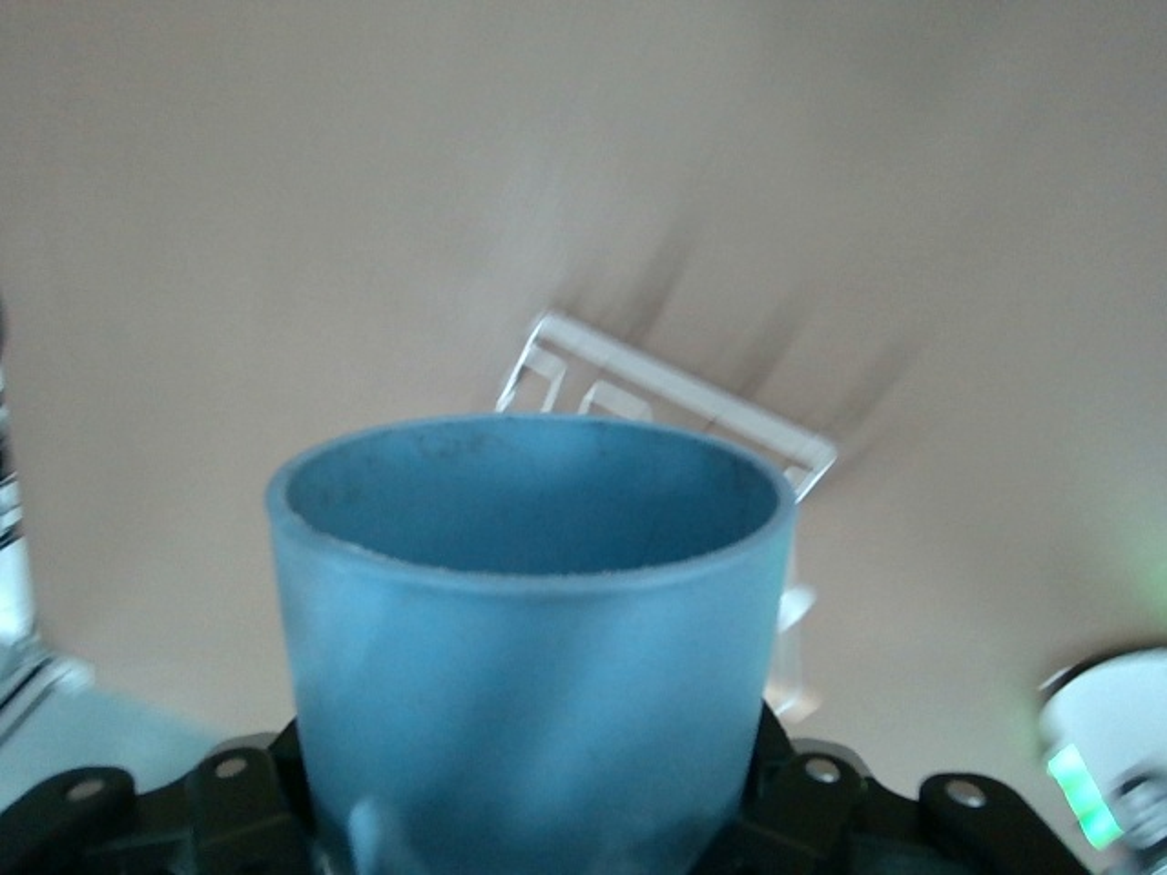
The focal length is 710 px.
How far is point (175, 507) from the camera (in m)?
0.66
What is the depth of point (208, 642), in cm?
78.4
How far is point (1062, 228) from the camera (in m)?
0.39
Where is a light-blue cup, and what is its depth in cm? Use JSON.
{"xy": [529, 602], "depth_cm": 9.1}
